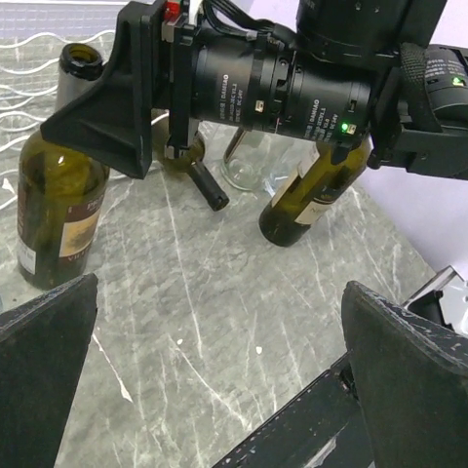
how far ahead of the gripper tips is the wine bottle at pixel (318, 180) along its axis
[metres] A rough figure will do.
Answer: The gripper's remaining advance to be level with the wine bottle at pixel (318, 180) is 0.33 m.
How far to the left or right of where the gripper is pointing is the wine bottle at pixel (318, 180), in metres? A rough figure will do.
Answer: The sideways correction needed to align the end effector with the wine bottle at pixel (318, 180) is 0.11 m to the right.
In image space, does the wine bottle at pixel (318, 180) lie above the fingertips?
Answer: Yes.
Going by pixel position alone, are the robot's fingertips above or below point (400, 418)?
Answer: The robot's fingertips appear above point (400, 418) in the picture.
